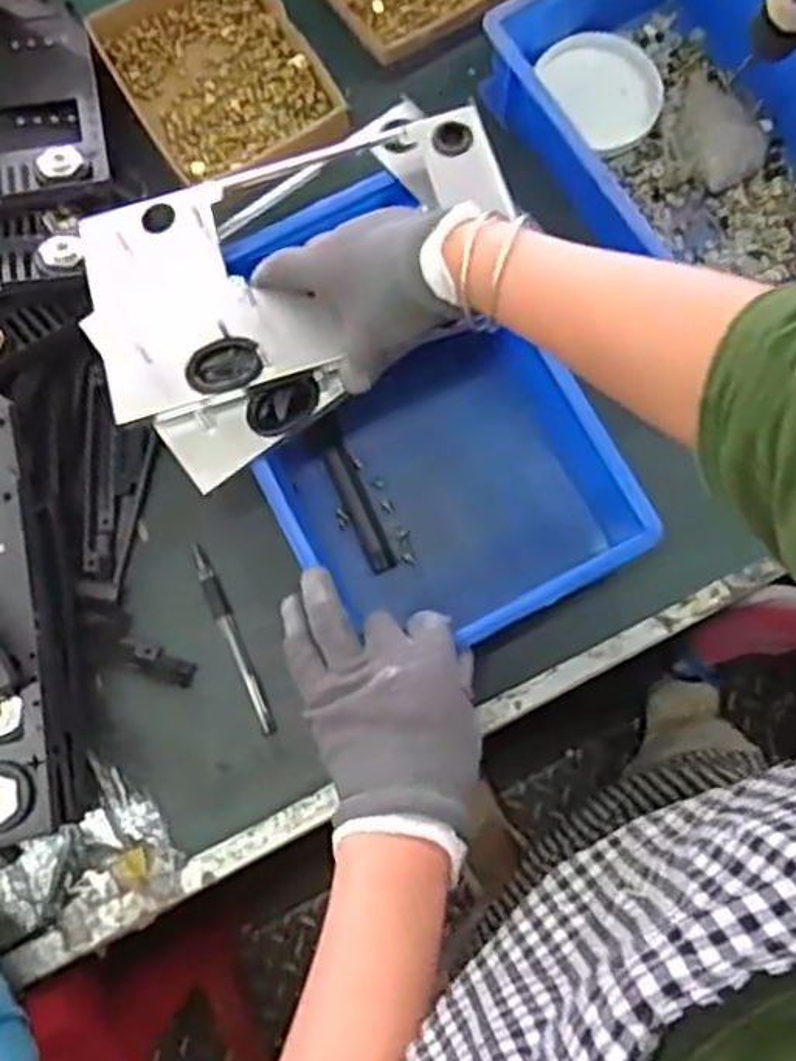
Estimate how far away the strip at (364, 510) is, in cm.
64.8
